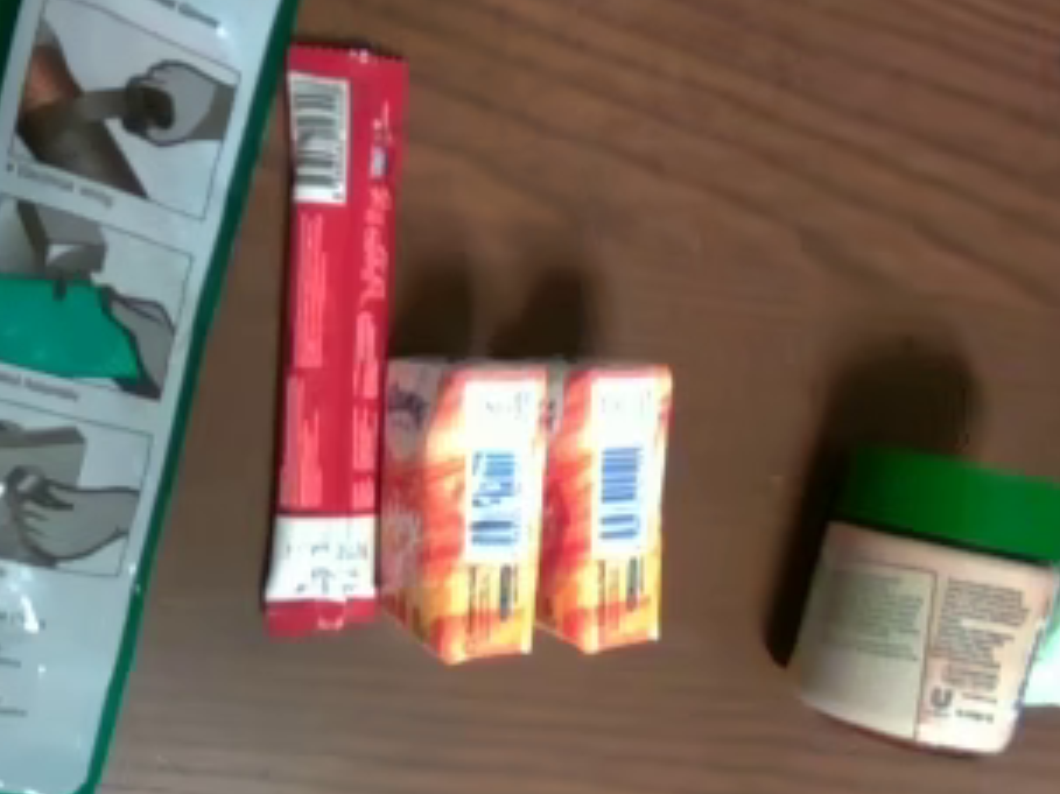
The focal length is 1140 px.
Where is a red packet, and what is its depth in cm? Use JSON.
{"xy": [341, 78], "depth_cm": 29.5}
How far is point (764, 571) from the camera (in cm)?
37.5
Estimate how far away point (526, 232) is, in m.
0.327
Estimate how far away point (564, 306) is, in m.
0.334
